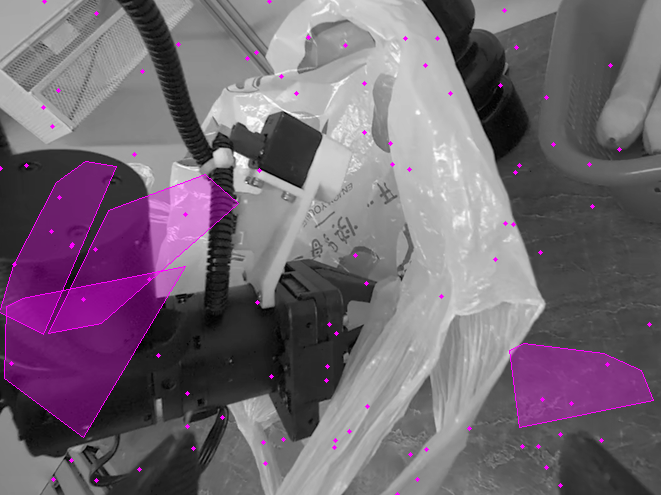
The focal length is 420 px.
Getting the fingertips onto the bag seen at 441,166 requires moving 24 mm to the right, 32 mm up and 93 mm forward.
